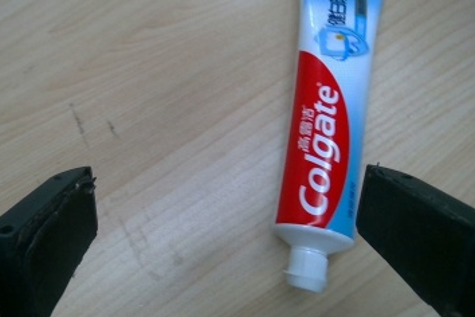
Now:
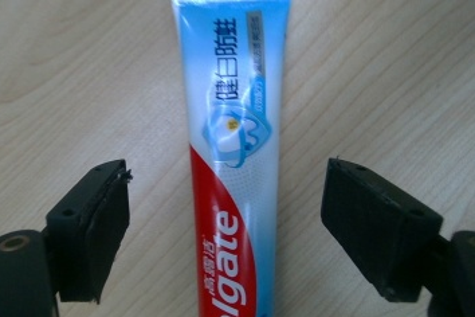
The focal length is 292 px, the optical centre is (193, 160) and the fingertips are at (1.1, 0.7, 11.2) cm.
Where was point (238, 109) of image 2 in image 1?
[344, 30]
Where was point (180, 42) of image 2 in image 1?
out of view
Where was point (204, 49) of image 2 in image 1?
out of view
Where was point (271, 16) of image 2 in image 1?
out of view
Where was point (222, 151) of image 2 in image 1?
[329, 49]
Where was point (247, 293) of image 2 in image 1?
[341, 152]
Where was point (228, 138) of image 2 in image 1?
[336, 43]
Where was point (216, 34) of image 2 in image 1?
out of view
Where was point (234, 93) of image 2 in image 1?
[342, 22]
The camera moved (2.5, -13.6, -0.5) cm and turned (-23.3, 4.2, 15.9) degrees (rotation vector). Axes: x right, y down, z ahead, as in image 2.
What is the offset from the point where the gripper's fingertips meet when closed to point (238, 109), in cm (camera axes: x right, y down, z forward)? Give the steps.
Same point in image 1: (344, 30)
Lens distortion: small
Corrected for the turn = (344, 30) rotated by (23.3, -4.2, -15.9) degrees = (294, -199)
Parallax in y = -199 - 109 = -308 px
Pixels from centre = -199 - 160 = -359 px
Depth = (focal length * move down - pixels from centre * move ahead) / parallax = (292 * (-13.6) - (-359) * (-0.5)) / (-308) = (-3971.2 - 179.5) / (-308) = -4150.7 / (-308) = 13.5 cm
Right of the camera = (x - centre x) * depth / focal length = (238 - 193) * 13.5 / 292 = 2.1 cm
Down from the camera = (y - centre y) * depth / focal length = (109 - 160) * 13.5 / 292 = -2.4 cm
Offset = (right, down, depth) - fingertips = (2.1, -2.4, 13.5) - (1.1, 0.7, 11.2) = (1.0, -3.1, 2.3) cm
Is that point where the fingertips would close? no
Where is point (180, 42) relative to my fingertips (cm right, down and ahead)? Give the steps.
Same point in image 1: out of view, so can't triangulate
Estimated depth ~ 14.1 cm
Right of the camera = (x - centre x) * depth / focal length = (180 - 193) * 14.1 / 292 = -0.6 cm
Down from the camera = (y - centre y) * depth / focal length = (42 - 160) * 14.1 / 292 = -5.7 cm
Offset = (right, down, depth) - fingertips = (-0.6, -5.7, 14.1) - (1.1, 0.7, 11.2) = (-1.7, -6.4, 2.9) cm
Is that point where the fingertips would close? no
